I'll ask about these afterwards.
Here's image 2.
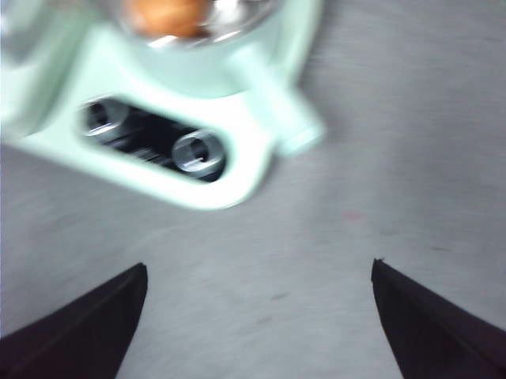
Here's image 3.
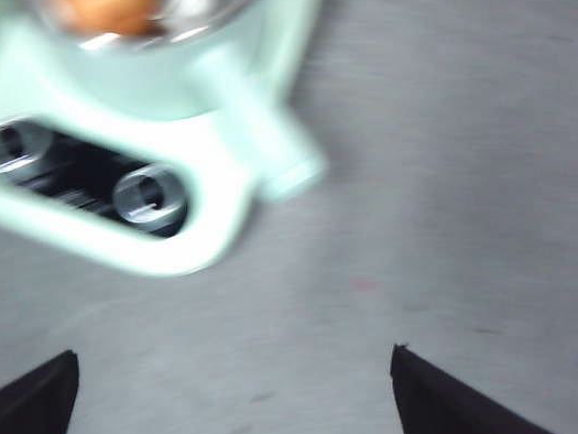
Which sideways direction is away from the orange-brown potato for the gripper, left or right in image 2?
right

